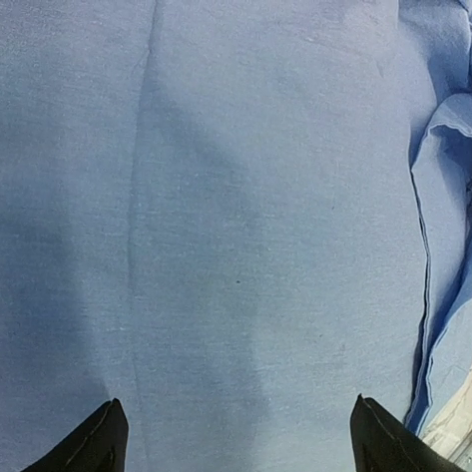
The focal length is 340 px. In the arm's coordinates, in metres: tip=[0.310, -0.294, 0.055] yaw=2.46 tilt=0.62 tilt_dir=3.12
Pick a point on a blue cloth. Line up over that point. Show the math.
Blue cloth: at (175, 200)
Going straight down, the gripper lands at: (184, 368)
Error right in the picture: about -0.001 m
Error up in the picture: about 0.070 m
Picture right, in the arm's axes = (cos(yaw), sin(yaw)) = (cos(2.46), sin(2.46)) = (-0.777, 0.630)
Picture up, in the arm's axes = (-sin(yaw), cos(yaw)) = (-0.630, -0.777)
Move = error right * picture right + error up * picture up = -0.001 * (-0.777, 0.630) + 0.070 * (-0.630, -0.777) = (-0.043, -0.055) m
Goal = tip + move = (0.310, -0.294) + (-0.043, -0.055) = (0.267, -0.349) m
Length of the move = sqrt((-0.043)^2 + (-0.055)^2) = 0.070 m
Lined up already (within 0.02 m)? 0.070 >= 0.02, so no
